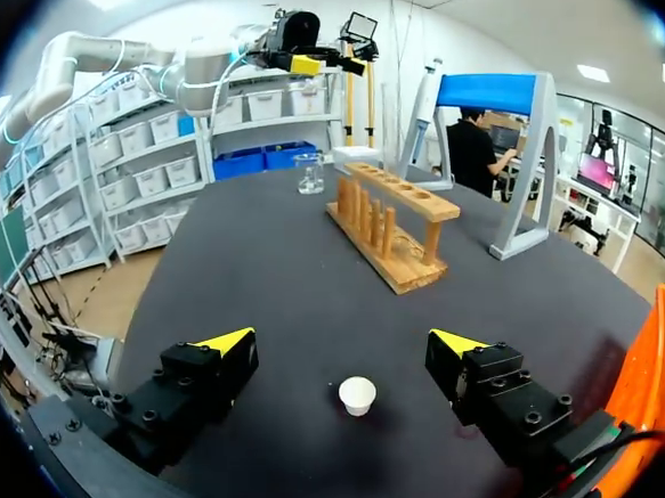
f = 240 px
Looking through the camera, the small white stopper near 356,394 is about 12.5cm away.
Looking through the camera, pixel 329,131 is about 225.2cm away.
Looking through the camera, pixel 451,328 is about 18.8cm away.
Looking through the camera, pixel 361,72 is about 29.6cm away.
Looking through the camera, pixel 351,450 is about 11.0cm away.
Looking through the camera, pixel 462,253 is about 29.1cm away.
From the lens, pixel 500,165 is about 138.8cm away.
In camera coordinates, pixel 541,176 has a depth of 117.5cm.
